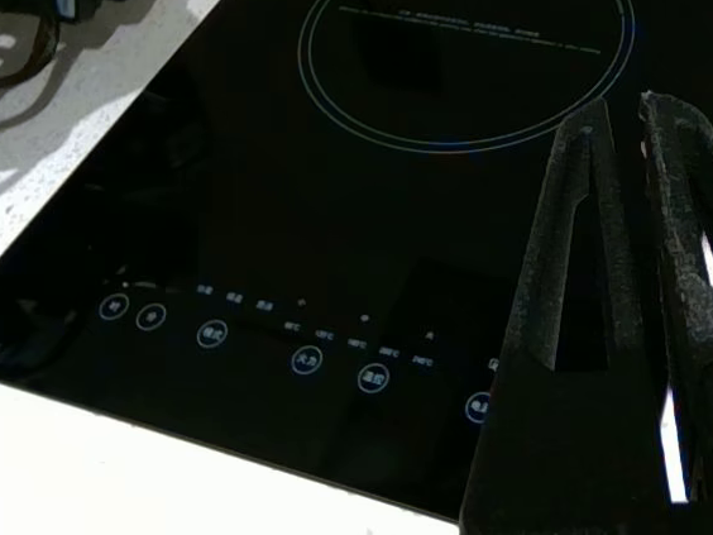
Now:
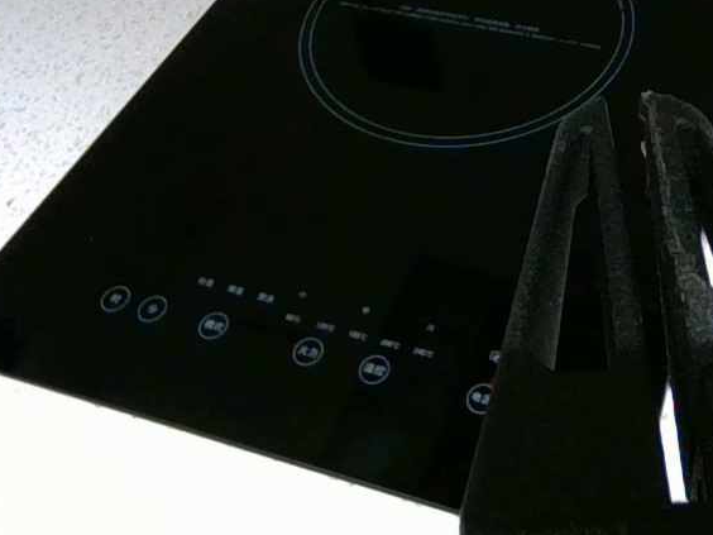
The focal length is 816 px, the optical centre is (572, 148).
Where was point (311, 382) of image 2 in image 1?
[309, 391]
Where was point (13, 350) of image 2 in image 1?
[11, 359]
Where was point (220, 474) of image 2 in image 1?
[219, 484]
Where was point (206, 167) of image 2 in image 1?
[205, 174]
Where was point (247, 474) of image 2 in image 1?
[245, 484]
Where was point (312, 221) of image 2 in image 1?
[311, 228]
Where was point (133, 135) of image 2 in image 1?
[132, 142]
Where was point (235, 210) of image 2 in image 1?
[234, 217]
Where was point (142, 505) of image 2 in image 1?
[140, 514]
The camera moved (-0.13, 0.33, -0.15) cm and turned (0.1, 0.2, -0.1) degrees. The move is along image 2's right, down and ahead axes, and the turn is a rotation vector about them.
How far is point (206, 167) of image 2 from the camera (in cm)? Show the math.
In image 1: (205, 174)
Lens distortion: small
With the camera's turn undone = (205, 174) rotated by (-0.1, -0.2, 0.1) degrees = (202, 175)
Shift in y = 175 − 167 = 8 px, too small to triangulate
Estimated depth ≈ 40.2 cm
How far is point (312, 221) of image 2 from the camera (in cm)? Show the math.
In image 1: (311, 228)
Lens distortion: small
With the camera's turn undone = (311, 228) rotated by (-0.1, -0.2, 0.1) degrees = (308, 229)
Shift in y = 229 − 221 = 8 px, too small to triangulate
Estimated depth ≈ 37.8 cm
